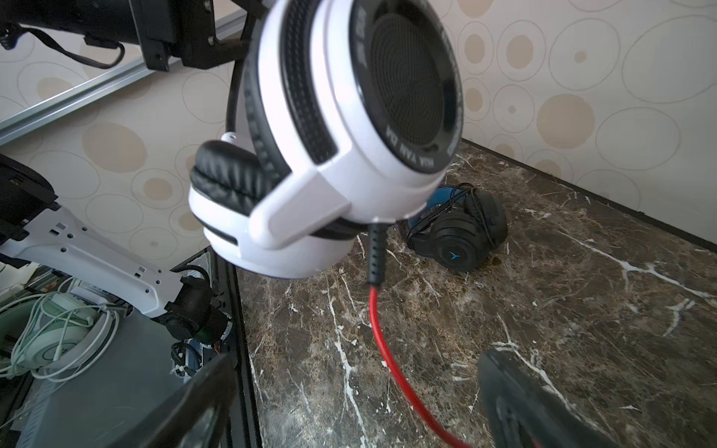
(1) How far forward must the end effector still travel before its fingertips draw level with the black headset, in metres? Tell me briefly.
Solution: The black headset: 0.289 m.
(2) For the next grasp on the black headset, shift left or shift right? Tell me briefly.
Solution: My answer: right.
